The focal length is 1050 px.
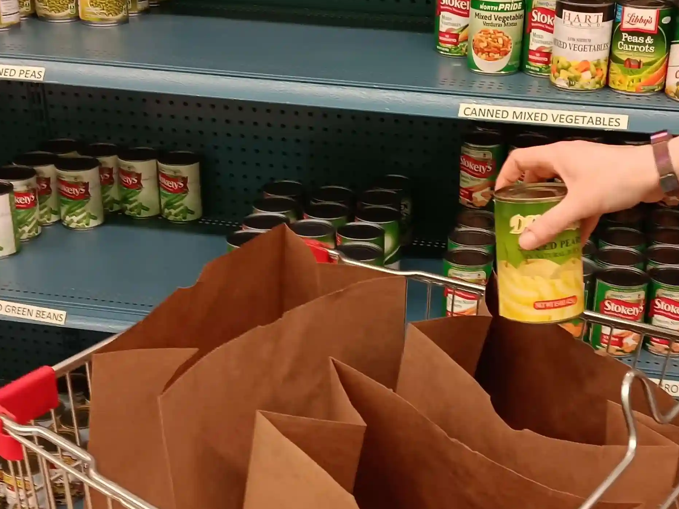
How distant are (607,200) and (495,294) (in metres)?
0.15

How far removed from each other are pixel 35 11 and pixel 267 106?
51 centimetres

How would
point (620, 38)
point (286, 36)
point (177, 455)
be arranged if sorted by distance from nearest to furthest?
point (177, 455) < point (620, 38) < point (286, 36)

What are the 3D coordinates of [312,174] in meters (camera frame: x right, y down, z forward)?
(-0.06, -0.18, 2.38)

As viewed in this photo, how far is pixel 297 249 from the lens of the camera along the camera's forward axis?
121cm

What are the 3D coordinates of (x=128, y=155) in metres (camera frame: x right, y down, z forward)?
(-0.46, -0.22, 2.36)

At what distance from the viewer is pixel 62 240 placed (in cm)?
229

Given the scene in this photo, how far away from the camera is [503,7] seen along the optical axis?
68.8 inches

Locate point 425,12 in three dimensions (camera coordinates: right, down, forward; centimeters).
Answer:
(18, -50, 220)

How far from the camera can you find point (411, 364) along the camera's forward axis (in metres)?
1.05

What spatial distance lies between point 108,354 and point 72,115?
1.63 m

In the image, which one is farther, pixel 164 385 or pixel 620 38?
pixel 620 38

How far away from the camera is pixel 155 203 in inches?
94.1

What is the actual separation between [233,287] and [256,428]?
0.95ft

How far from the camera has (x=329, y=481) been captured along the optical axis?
2.80 ft

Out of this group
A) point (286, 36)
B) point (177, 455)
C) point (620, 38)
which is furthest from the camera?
point (286, 36)

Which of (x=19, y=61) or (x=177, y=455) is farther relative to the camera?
(x=19, y=61)

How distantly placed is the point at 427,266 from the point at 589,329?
25.4 inches

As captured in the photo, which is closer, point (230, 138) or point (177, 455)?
point (177, 455)

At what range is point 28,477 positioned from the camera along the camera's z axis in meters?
1.10

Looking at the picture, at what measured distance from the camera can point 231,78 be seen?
1.81m

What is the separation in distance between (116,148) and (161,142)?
0.12 meters

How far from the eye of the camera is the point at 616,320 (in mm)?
1057
